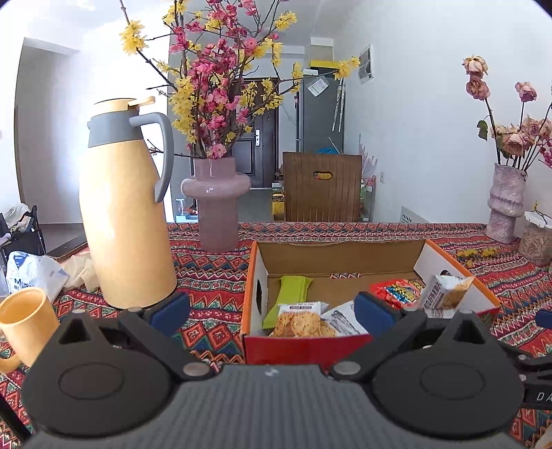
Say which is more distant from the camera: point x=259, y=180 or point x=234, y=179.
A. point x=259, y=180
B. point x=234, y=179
A

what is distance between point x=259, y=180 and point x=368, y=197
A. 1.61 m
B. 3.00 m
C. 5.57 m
B

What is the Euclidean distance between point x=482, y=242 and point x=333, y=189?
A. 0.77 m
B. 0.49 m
A

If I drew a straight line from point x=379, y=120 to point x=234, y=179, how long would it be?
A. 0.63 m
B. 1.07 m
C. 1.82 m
C

